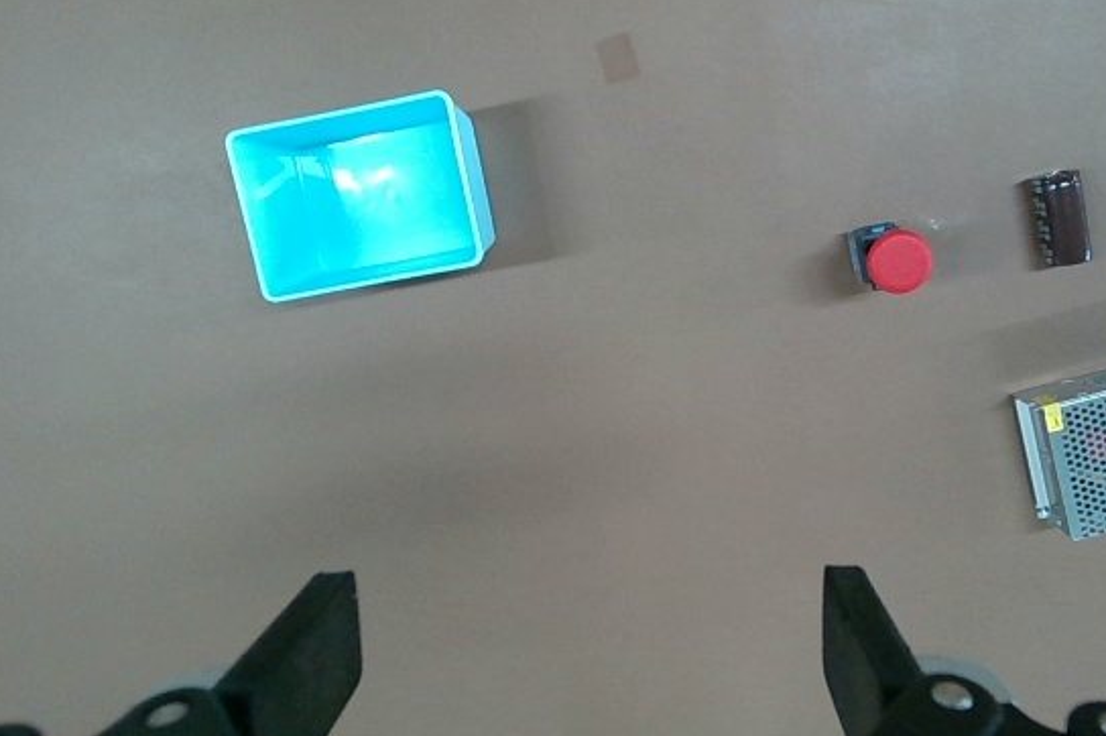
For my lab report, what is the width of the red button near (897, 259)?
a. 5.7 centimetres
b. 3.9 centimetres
b
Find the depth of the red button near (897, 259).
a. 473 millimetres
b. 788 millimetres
a
